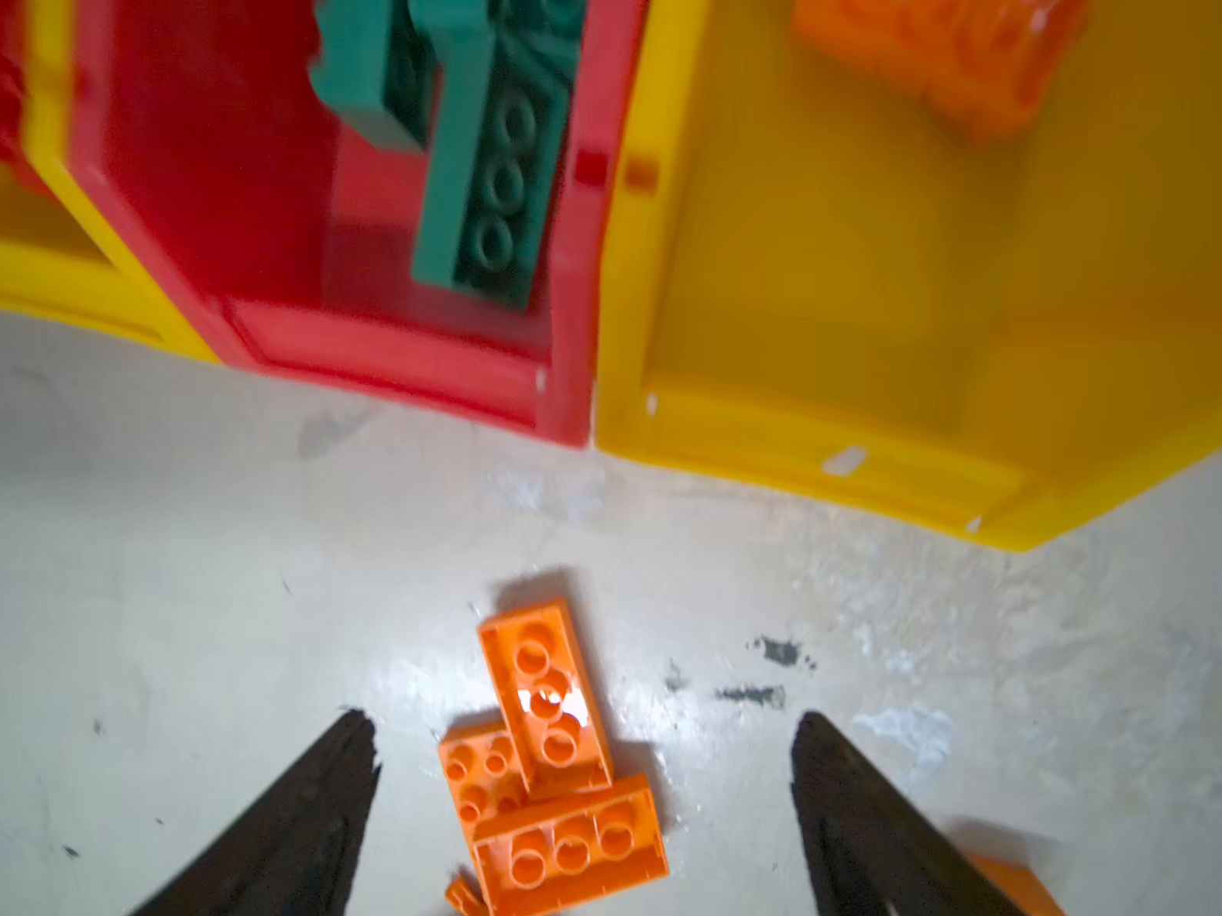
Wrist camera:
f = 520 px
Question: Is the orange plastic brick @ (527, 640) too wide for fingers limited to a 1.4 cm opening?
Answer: Yes.

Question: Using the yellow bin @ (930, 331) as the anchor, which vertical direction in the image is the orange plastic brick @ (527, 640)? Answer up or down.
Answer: Down.

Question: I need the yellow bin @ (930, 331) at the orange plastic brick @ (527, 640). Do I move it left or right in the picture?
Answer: Left.

